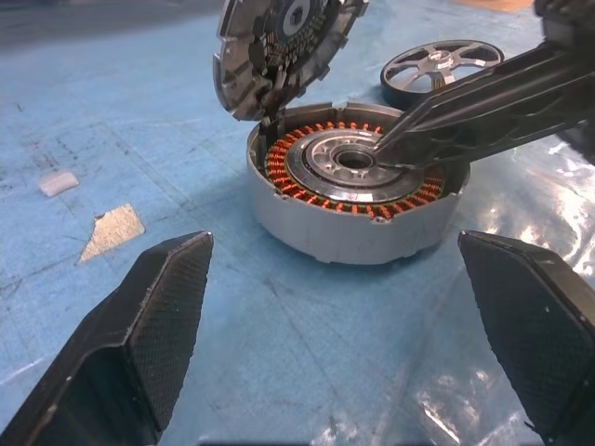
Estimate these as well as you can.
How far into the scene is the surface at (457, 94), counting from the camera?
13.0 cm
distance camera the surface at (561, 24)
11.5 cm
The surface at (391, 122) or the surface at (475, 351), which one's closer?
the surface at (475, 351)
